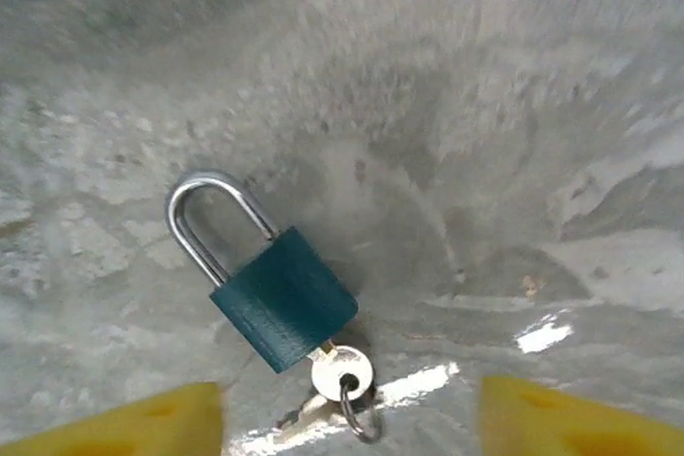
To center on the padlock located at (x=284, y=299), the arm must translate left.
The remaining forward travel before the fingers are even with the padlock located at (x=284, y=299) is 2.8 centimeters.
